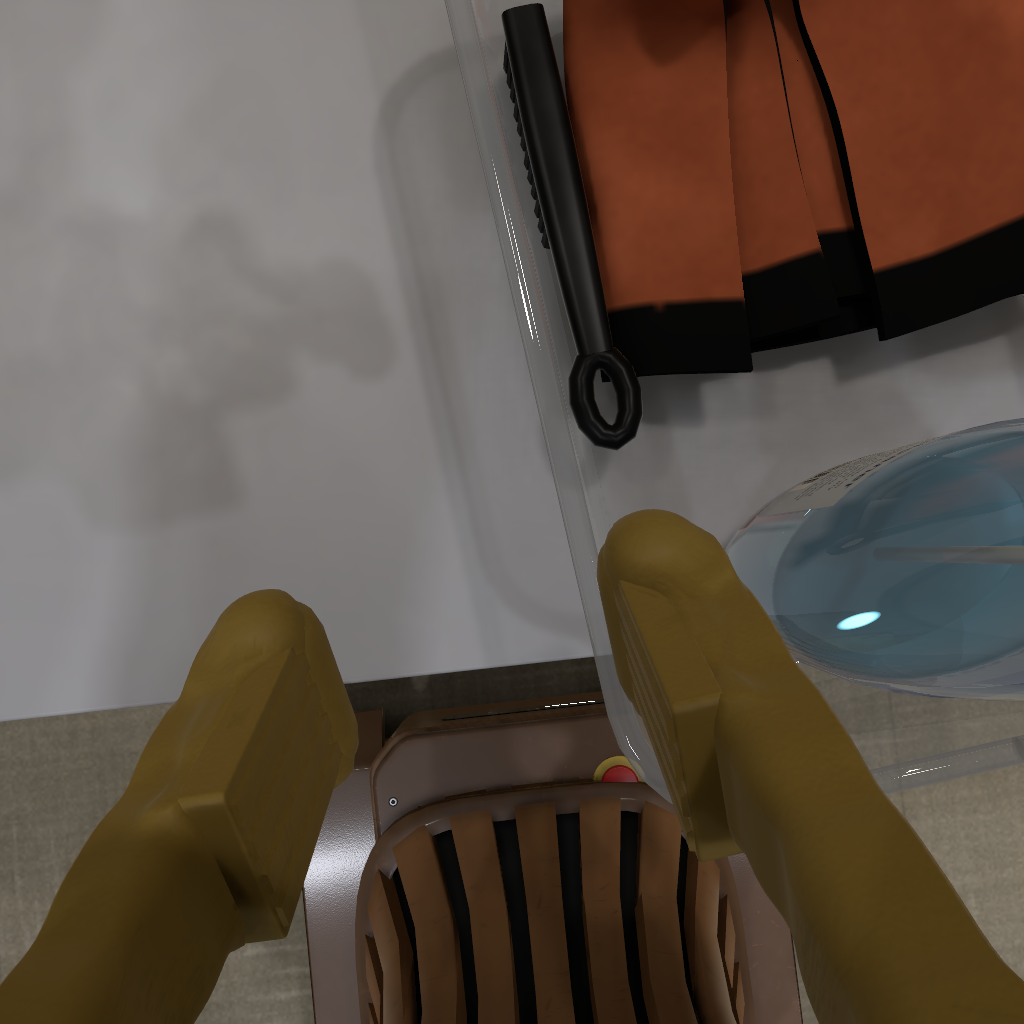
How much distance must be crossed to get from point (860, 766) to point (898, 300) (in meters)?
0.217

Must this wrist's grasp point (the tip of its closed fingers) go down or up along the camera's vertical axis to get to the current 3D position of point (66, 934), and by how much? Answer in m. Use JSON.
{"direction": "down", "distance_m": 0.020}

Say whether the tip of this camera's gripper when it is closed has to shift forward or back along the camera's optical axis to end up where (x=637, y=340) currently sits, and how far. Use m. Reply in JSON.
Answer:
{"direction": "forward", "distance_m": 0.133}

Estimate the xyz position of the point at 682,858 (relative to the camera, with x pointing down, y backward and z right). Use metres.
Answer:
(0.300, -0.812, 0.148)

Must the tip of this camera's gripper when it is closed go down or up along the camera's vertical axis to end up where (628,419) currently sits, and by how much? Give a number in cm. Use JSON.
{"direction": "up", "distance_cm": 4.5}

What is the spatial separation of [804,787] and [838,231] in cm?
23.1

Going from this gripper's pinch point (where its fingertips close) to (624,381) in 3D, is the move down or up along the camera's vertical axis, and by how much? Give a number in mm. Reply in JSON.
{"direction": "up", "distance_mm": 56}

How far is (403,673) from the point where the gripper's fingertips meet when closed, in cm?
16.1

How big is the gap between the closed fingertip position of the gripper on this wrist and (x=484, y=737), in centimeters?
72.8

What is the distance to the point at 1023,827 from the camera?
40.48 inches

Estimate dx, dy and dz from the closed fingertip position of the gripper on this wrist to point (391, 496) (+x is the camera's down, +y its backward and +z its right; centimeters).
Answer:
(-2.4, -15.8, -3.2)

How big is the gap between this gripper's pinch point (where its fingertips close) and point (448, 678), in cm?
91.8

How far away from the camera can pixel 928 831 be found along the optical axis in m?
1.028

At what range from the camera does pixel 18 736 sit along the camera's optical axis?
103.3 centimetres

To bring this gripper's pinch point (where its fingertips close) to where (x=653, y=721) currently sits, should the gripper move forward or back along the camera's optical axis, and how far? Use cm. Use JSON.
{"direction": "back", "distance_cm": 2.3}

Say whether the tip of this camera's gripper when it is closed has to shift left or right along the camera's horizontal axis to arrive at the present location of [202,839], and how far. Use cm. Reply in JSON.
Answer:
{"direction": "left", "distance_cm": 2.7}

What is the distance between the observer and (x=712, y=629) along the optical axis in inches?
4.16

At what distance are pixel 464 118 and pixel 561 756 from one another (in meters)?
0.643

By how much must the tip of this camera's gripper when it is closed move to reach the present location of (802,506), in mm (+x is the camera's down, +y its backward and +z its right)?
(-20, -95, 77)

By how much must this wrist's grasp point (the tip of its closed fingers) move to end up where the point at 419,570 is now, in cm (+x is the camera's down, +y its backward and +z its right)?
(-0.1, -15.7, -2.3)
